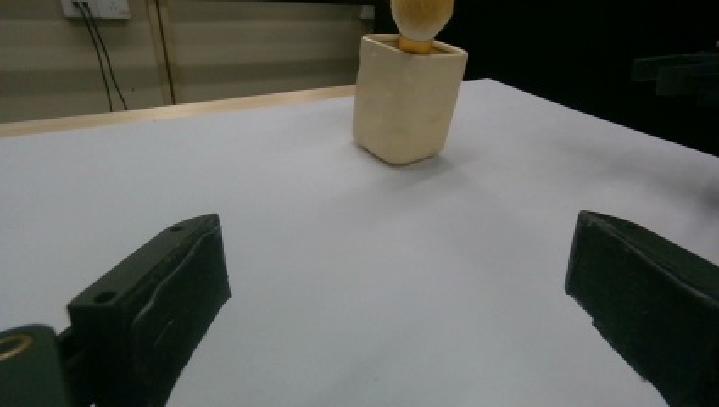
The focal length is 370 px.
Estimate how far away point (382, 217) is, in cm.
29.5
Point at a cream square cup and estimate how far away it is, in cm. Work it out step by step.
Position in the image: (407, 82)
Edge pixels: (396, 164), (413, 55)
Span in the image = sqrt((413 - 396)^2 + (164 - 55)^2) = 110 px
Actual span ≈ 10.1 cm
Depth = focal length * actual span / span in the image = 370 * 10.1 / 110 = 34.0 cm
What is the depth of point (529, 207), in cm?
33.5
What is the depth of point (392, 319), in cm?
21.3
